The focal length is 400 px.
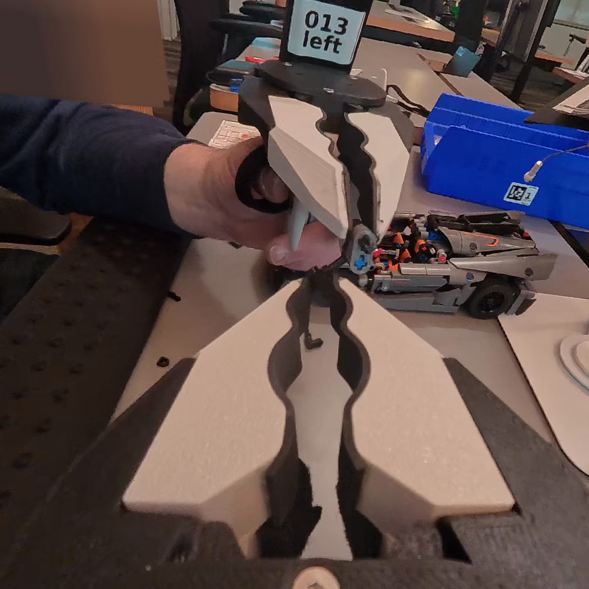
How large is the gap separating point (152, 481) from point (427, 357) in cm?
6.4

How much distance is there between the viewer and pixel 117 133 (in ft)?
1.190

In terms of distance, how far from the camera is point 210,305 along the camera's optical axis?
365mm

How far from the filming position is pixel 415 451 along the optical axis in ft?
0.227

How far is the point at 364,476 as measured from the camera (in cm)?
6.7

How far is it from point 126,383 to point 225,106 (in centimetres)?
64.4

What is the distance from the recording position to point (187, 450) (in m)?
0.071

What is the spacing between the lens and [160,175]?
0.344 meters

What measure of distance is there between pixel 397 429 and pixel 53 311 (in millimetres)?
309

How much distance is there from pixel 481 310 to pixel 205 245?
295 mm

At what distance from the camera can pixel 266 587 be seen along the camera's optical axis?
48mm

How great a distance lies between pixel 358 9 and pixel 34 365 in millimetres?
291

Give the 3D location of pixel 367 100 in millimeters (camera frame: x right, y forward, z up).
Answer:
(40, 218, 103)

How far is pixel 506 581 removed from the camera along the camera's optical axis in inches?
1.84

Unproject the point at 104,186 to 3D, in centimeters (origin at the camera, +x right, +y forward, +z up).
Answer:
(-16.4, 36.6, 9.2)

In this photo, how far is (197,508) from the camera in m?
0.062

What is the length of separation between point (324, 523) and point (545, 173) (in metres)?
0.568

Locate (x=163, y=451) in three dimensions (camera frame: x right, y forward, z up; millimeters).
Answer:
(-23, 72, -29)
